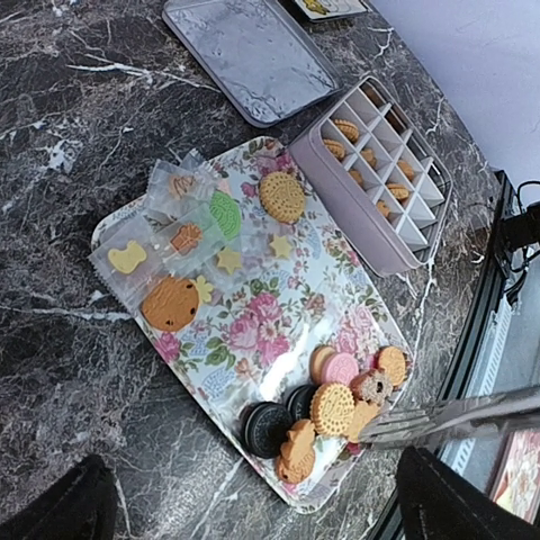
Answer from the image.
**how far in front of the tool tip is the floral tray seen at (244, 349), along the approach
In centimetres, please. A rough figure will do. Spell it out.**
nineteen centimetres

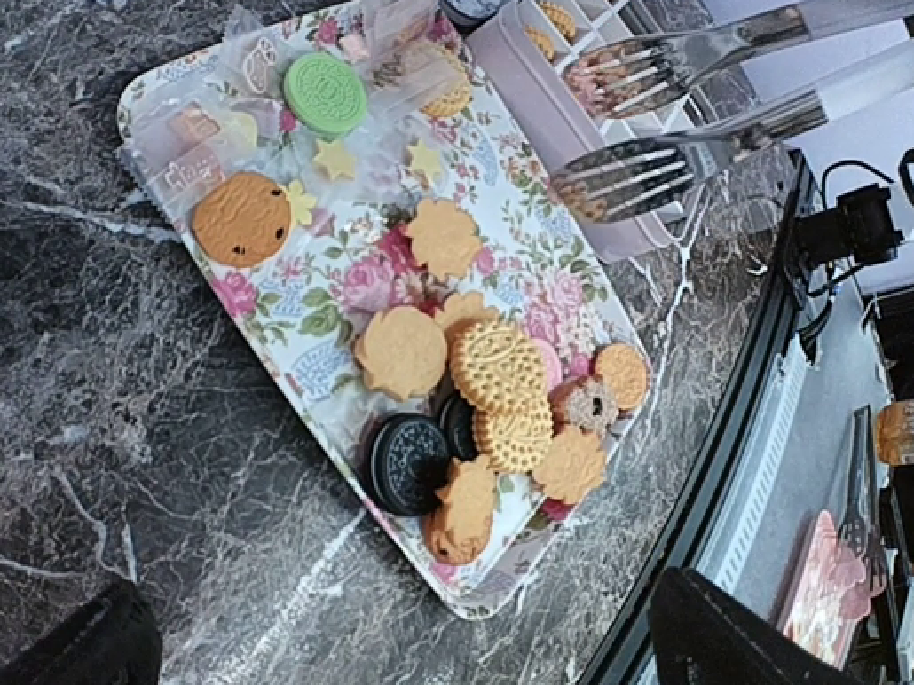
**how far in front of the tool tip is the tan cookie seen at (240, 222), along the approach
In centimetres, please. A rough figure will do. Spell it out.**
eighteen centimetres

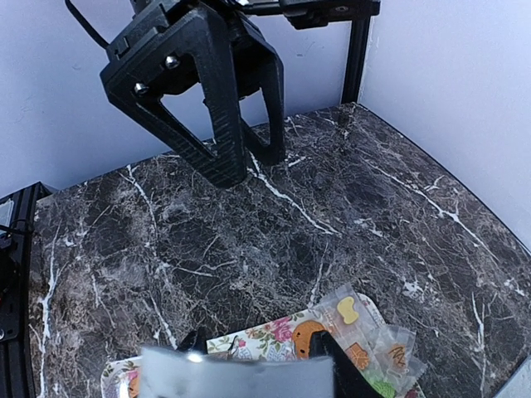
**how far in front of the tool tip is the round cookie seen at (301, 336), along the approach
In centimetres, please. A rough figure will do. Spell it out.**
eleven centimetres

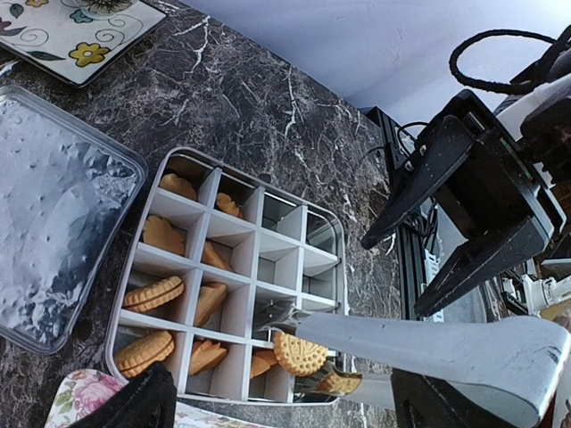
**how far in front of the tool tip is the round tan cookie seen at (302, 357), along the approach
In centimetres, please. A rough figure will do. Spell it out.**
eight centimetres

